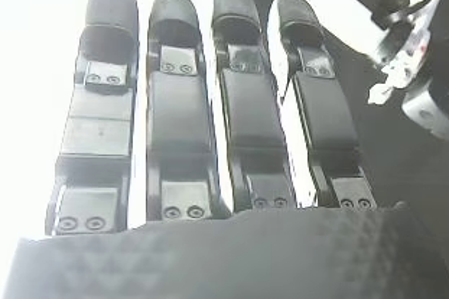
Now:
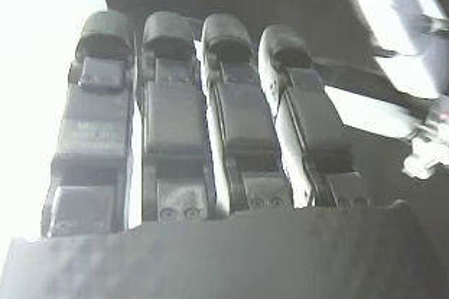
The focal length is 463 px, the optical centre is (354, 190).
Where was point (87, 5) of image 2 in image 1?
out of view
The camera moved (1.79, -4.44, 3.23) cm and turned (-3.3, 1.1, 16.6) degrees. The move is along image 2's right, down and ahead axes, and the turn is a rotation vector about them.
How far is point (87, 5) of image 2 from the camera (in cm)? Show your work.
In image 1: out of view, so can't triangulate
Estimated depth ≈ 50.9 cm
